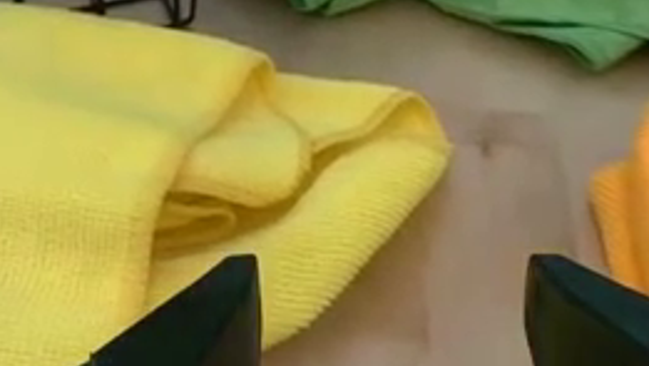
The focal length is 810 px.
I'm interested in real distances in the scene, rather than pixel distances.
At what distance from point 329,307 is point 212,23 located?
149 millimetres

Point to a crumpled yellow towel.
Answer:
[88, 183]

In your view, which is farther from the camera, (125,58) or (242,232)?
(125,58)

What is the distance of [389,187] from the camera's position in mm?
241

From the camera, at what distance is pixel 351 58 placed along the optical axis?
1.051ft

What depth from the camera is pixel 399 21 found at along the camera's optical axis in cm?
33.7

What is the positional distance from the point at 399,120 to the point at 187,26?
10.9 centimetres

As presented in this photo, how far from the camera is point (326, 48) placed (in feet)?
1.064

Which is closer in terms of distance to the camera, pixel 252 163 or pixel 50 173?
pixel 50 173

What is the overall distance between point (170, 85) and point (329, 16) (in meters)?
0.110

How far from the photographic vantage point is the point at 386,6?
0.346 m

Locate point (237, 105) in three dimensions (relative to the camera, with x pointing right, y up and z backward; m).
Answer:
(-0.028, 0.025, -0.258)

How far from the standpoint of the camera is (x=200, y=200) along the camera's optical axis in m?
0.227

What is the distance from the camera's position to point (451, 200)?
269 millimetres

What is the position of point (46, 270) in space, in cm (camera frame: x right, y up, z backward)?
(-6.9, -2.2, -19.9)

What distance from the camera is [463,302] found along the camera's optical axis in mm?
240

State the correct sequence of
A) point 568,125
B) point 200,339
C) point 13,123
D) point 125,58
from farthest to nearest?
point 568,125
point 125,58
point 13,123
point 200,339

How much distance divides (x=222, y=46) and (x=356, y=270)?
91 mm
